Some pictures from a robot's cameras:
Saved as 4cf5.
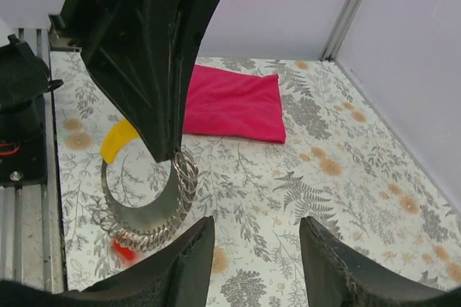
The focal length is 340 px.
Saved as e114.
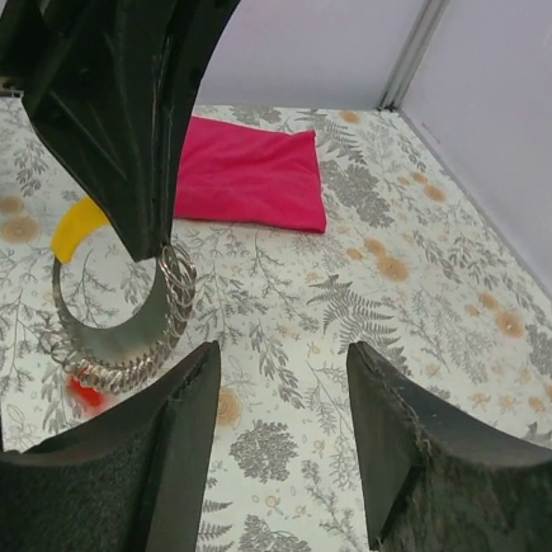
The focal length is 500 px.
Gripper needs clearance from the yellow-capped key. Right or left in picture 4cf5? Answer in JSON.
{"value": "right"}
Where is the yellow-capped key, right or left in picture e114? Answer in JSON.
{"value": "left"}
